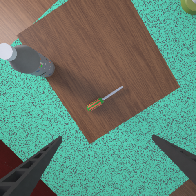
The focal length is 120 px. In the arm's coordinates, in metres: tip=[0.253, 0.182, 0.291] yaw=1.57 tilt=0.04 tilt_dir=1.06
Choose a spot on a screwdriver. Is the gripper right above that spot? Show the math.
Screwdriver: at (101, 100)
Going straight down, the gripper lands at: (97, 104)
Error right in the picture ≈ 0.012 m
Error up in the picture ≈ 0.016 m
Picture right, in the arm's axes = (cos(yaw), sin(yaw)) = (cos(1.57), sin(1.57)) = (0.001, 1.000)
Picture up, in the arm's axes = (-sin(yaw), cos(yaw)) = (-1.000, 0.001)
Move = error right × picture right + error up × picture up = 0.012 × (0.001, 1.000) + 0.016 × (-1.000, 0.001) = (-0.016, 0.012) m
Target = tip + move = (0.253, 0.182) + (-0.016, 0.012) = (0.237, 0.194) m
Distance to move = √((-0.016)² + 0.012²) = 0.02000 m
Lined up (within 0.02 m)? 0.02000 ≥ 0.02, so no
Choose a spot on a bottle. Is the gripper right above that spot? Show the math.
Bottle: at (26, 60)
Going straight down, the gripper lands at: (97, 104)
Error right in the picture ≈ -0.159 m
Error up in the picture ≈ 0.123 m
Picture right, in the arm's axes = (cos(yaw), sin(yaw)) = (cos(1.57), sin(1.57)) = (0.001, 1.000)
Picture up, in the arm's axes = (-sin(yaw), cos(yaw)) = (-1.000, 0.001)
Move = error right × picture right + error up × picture up = -0.159 × (0.001, 1.000) + 0.123 × (-1.000, 0.001) = (-0.123, -0.159) m
Target = tip + move = (0.253, 0.182) + (-0.123, -0.159) = (0.130, 0.023) m
Distance to move = √((-0.123)² + (-0.159)²) = 0.201 m
Lined up (within 0.02 m)? 0.201 ≥ 0.02, so no
